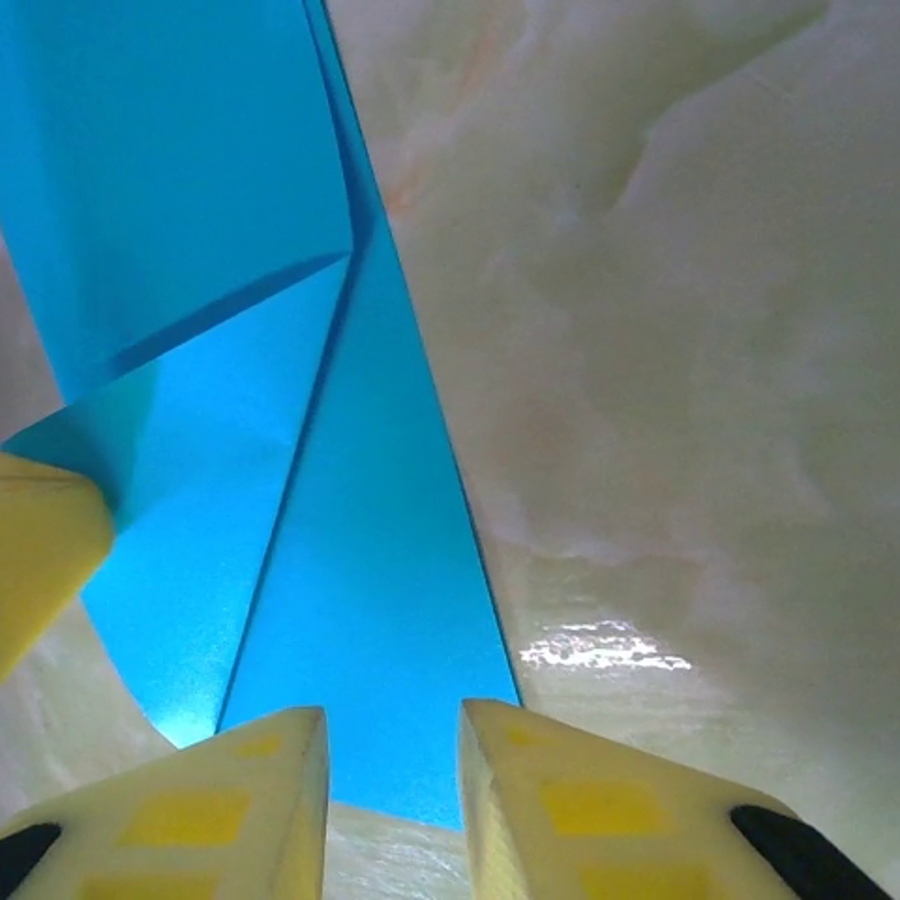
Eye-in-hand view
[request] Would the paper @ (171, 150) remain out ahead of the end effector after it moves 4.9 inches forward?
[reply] no
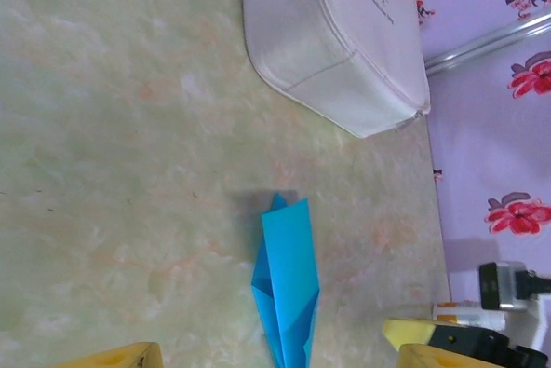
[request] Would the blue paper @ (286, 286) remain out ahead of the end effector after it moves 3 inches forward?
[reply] yes
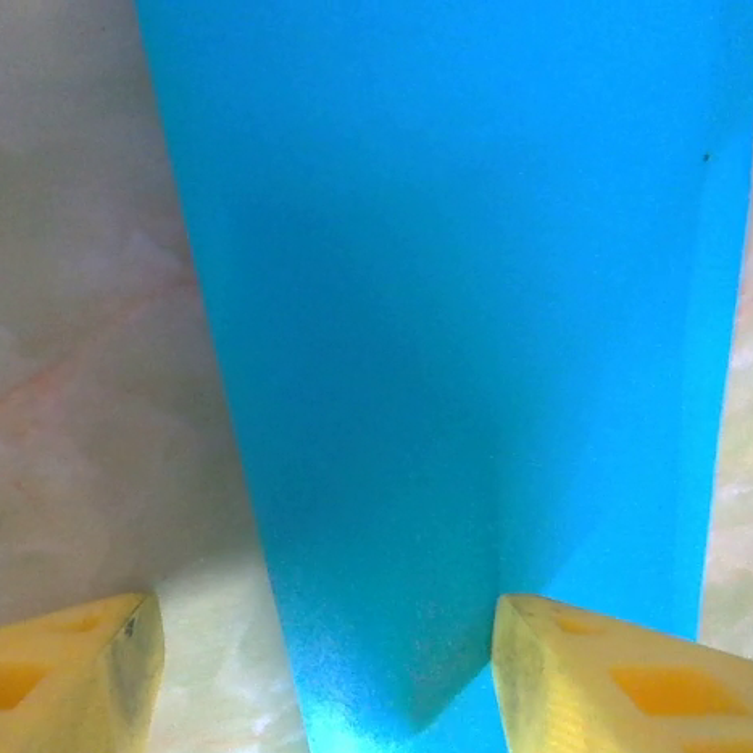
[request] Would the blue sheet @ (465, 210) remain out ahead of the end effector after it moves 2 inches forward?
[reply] no
